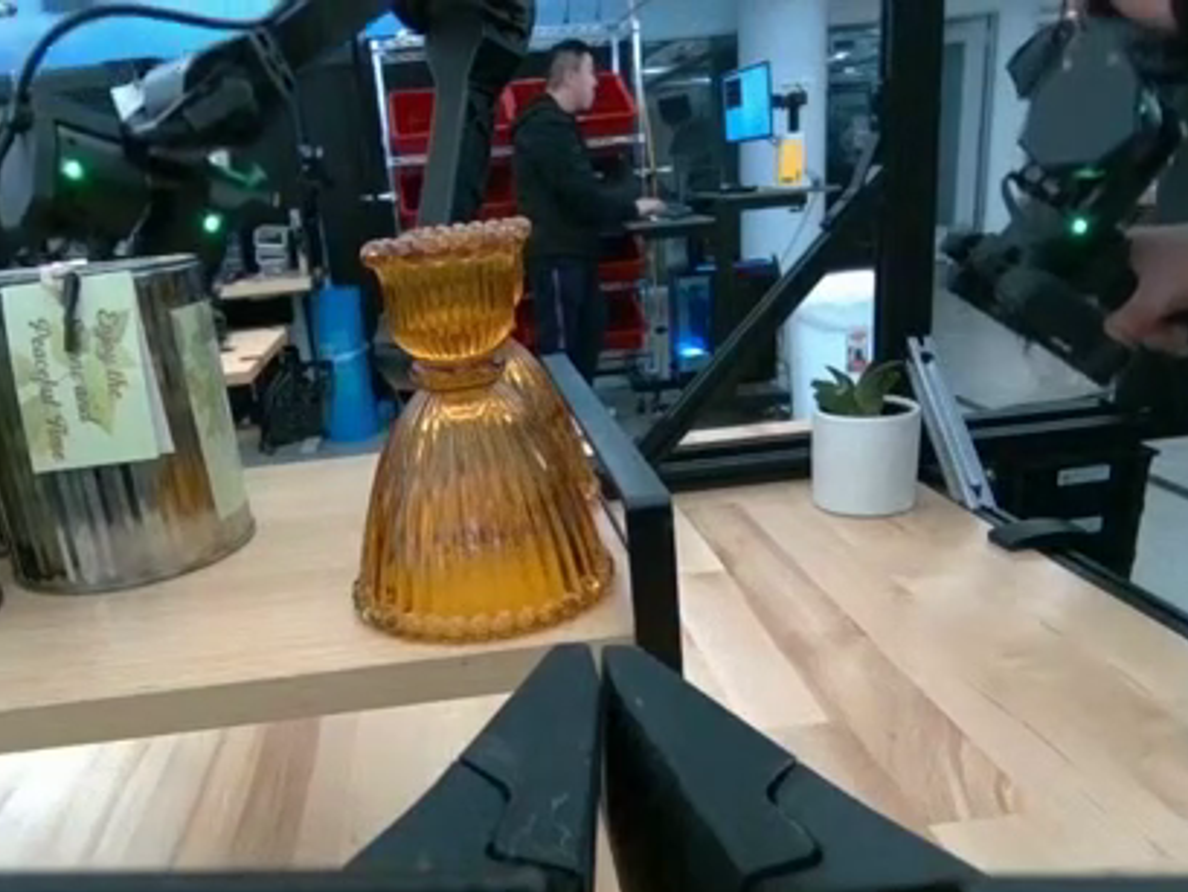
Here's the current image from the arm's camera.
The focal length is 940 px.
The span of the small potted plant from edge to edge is 0.075 m.
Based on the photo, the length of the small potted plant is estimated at 0.108 m.
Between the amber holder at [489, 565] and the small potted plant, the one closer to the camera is the amber holder.
